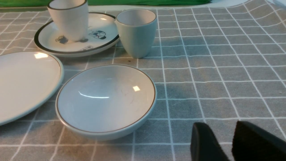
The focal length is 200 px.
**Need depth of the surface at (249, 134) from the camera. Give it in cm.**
approximately 9.8 cm

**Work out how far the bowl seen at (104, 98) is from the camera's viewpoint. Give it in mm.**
approximately 306 mm

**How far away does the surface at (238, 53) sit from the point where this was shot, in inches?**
approximately 15.5 in

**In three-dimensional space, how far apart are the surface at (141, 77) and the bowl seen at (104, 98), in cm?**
approximately 6.4 cm

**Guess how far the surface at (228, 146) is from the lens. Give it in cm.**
approximately 24.4 cm

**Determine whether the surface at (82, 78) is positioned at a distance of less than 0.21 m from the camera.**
no

